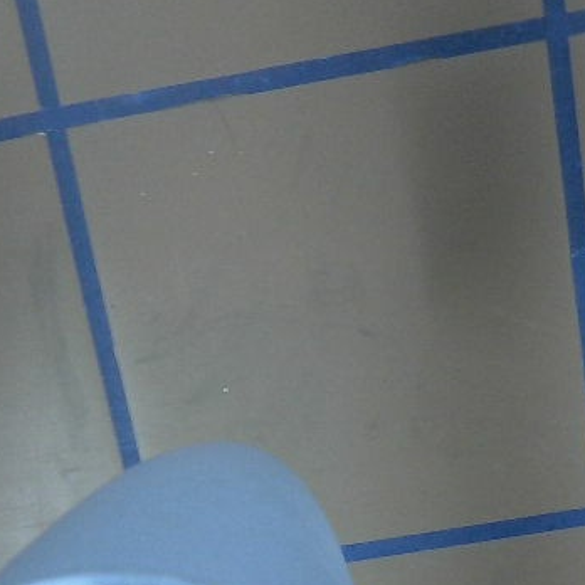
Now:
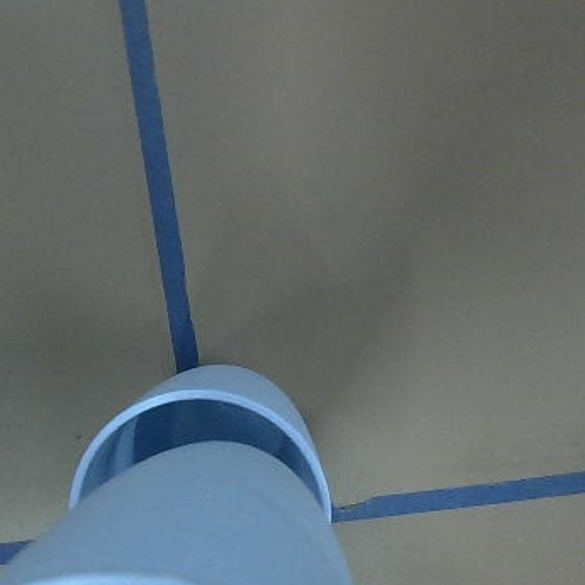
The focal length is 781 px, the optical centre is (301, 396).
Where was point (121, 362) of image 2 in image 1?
out of view
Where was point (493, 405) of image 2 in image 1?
out of view
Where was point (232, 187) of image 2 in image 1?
out of view
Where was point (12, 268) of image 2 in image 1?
out of view
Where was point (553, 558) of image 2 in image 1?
out of view
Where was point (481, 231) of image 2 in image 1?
out of view
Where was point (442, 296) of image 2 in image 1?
out of view
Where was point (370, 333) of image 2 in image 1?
out of view
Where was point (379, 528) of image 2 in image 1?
out of view
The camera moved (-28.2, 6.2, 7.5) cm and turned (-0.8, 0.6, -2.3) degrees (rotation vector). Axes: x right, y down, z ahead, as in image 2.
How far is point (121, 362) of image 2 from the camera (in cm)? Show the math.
Match in image 1: out of view, so can't triangulate
Depth by eye ≈ 33.0 cm
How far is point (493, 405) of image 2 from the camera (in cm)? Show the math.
Match in image 1: out of view, so can't triangulate
Depth by eye ≈ 32.7 cm
